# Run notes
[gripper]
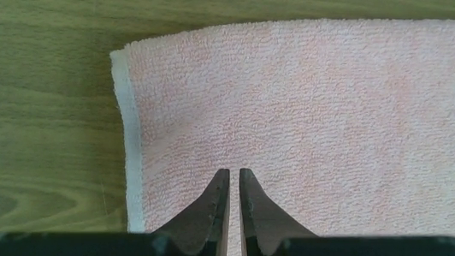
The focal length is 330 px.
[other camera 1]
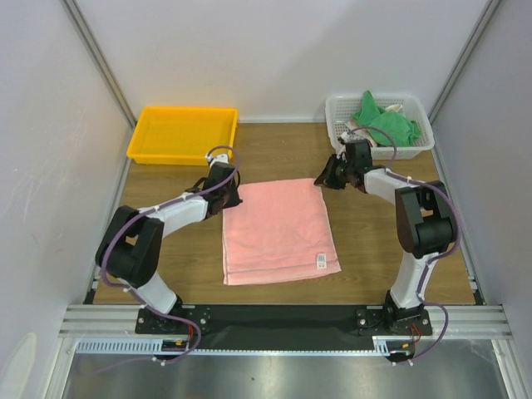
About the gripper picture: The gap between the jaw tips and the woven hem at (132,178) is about 0.054 m.
